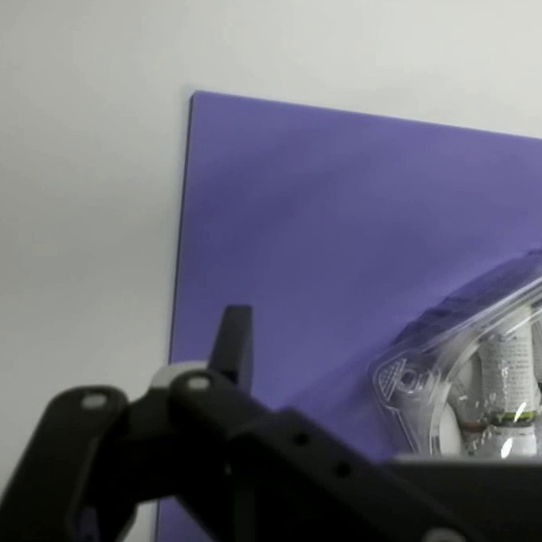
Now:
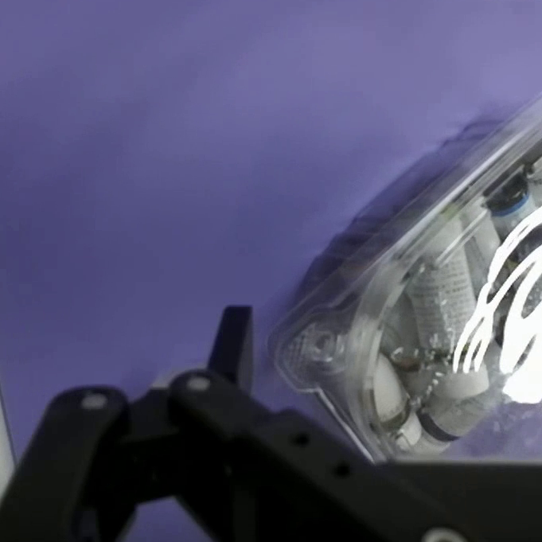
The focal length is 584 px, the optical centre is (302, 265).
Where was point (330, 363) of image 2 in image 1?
[412, 394]
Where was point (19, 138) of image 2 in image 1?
[227, 196]
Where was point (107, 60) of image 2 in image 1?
[294, 155]
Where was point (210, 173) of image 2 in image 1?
[344, 243]
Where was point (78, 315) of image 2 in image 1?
hidden
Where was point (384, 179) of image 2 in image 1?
[474, 272]
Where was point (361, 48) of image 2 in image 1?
[473, 171]
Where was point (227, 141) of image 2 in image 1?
[361, 222]
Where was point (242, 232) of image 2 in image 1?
[358, 289]
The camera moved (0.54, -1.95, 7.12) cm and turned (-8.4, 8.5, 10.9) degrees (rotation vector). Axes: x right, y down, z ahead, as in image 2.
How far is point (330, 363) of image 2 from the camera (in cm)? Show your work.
Same point in image 1: (412, 394)
Lens distortion: small
Without the rotation = (412, 394) rotated by (8.4, -8.5, -10.9) degrees = (337, 291)
Disparity in y = 291 - 363 = -72 px
Pixels from centre = 291 - 265 = 26 px
Depth = (focal length * move down - pixels from centre * move ahead) / disparity = (584 * (-1.95) - 26 * 7.12) / (-72) = (-1138.8 - 185.12) / (-72) = -1323.92 / (-72) = 18.4 cm
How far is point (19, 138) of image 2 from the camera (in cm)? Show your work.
Same point in image 1: (227, 196)
Lens distortion: small
Without the rotation = (227, 196) rotated by (8.4, -8.5, -10.9) degrees = (113, 129)
Disparity in x = 113 - 19 = 94 px
Pixels from centre = 113 - 302 = -189 px
Depth = (focal length * move right - pixels from centre * move ahead) / disparity = (584 * 0.54 - (-189) * 7.12) / 94 = (315.36 - (-1345.68)) / 94 = 1661.04 / 94 = 17.7 cm
